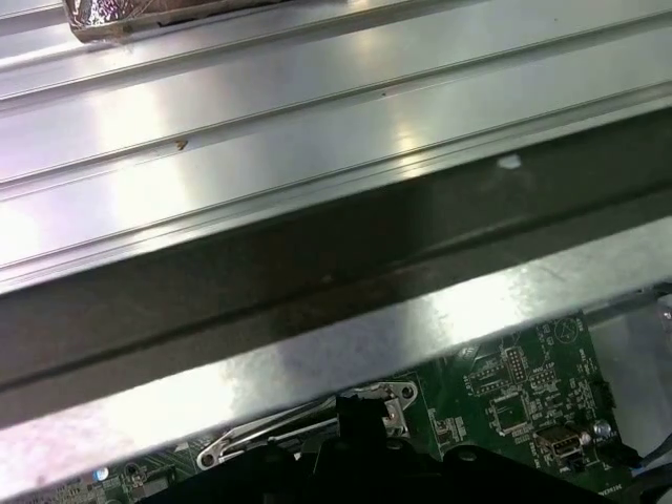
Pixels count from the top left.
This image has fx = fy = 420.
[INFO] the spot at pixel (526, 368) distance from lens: 203mm
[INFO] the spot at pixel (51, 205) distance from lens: 193mm
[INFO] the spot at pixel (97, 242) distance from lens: 194mm
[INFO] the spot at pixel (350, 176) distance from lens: 200mm
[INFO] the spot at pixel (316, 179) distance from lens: 201mm
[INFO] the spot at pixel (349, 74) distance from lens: 210mm
